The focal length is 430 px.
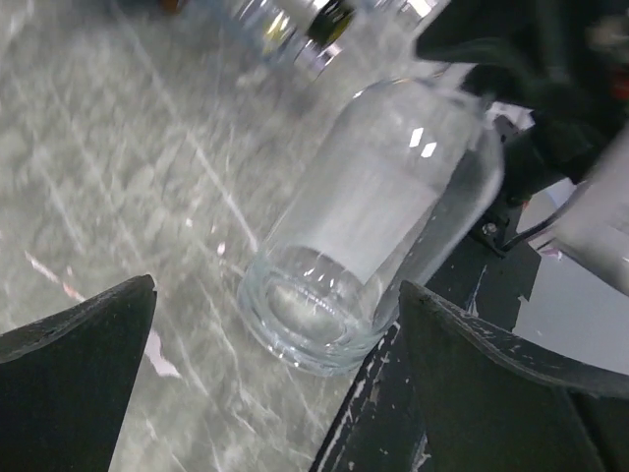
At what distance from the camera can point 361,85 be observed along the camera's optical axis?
441mm

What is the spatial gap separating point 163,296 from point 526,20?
236 millimetres

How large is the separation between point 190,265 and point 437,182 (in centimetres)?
16.9

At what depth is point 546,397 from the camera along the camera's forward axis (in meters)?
0.065

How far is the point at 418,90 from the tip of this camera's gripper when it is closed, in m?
0.116

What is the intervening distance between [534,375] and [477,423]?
0.022 m

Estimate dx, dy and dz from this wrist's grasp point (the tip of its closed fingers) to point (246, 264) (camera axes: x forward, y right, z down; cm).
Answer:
(15.4, -3.5, 0.2)

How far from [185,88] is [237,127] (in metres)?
0.051

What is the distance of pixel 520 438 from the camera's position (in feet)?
0.236

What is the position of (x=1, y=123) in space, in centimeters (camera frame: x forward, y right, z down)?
(25.8, -19.9, -7.2)

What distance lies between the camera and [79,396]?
0.095 meters

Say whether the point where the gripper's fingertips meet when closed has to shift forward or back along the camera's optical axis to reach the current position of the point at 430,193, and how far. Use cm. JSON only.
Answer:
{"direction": "forward", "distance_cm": 5.4}

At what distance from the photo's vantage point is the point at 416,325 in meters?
0.131

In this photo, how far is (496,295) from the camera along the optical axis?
0.407 metres

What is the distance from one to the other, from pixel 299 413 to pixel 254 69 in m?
0.288

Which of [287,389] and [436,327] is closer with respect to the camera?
[436,327]

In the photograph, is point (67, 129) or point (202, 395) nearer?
point (202, 395)

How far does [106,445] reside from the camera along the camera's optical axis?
0.110 meters

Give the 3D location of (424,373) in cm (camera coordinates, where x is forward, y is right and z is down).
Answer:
(12.2, 3.1, 3.9)

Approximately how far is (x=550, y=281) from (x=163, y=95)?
1.374 ft

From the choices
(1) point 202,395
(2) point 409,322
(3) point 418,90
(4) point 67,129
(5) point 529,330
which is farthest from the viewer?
(5) point 529,330

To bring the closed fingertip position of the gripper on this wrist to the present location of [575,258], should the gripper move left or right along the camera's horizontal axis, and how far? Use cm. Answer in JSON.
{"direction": "right", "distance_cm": 8.1}

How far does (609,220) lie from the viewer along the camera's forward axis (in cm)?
10.6

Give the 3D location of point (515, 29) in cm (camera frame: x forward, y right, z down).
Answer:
(16.0, 7.4, -7.7)

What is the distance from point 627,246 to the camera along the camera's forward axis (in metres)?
0.101

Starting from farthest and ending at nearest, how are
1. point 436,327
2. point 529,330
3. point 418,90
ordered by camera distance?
point 529,330 → point 418,90 → point 436,327

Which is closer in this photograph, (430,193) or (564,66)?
(564,66)
